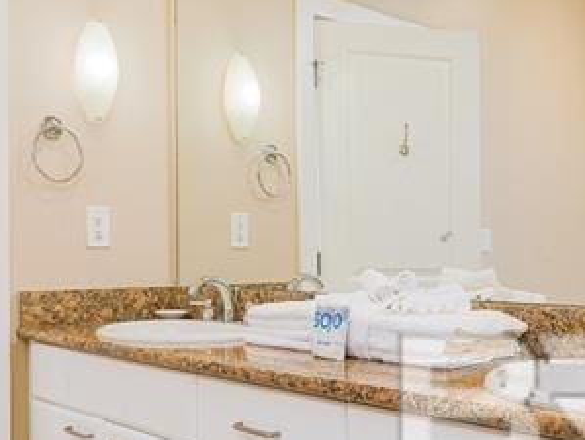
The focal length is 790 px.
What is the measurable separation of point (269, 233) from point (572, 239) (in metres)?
1.01

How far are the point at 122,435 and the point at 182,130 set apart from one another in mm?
1068

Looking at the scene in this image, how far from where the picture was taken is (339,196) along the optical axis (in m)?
2.12

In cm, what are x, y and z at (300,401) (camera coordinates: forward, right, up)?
(129, 1, -30)

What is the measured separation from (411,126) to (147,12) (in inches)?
39.1

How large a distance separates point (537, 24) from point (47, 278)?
142cm

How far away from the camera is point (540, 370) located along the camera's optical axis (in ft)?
4.01

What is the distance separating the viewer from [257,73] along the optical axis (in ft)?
7.91

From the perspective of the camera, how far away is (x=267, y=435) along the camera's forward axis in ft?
4.42

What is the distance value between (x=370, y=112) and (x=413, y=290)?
53cm

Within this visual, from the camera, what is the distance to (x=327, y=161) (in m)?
2.16

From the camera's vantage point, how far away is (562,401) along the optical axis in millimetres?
968

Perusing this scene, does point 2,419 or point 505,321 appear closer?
point 505,321

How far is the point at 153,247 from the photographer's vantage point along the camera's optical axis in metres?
2.47

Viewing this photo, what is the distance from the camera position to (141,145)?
2.46 m

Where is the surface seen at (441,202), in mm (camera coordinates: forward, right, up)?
(1843, 350, 41)

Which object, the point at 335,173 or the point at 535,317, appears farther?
the point at 335,173

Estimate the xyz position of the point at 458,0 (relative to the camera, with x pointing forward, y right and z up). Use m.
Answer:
(1.82, 0.38, 0.50)

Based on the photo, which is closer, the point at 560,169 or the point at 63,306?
the point at 560,169

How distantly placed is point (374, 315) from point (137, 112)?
4.14 ft

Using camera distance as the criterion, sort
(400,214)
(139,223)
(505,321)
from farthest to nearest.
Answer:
1. (139,223)
2. (400,214)
3. (505,321)

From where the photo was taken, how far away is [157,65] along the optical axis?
2.51m

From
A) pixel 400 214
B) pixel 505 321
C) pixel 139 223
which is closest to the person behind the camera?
pixel 505 321
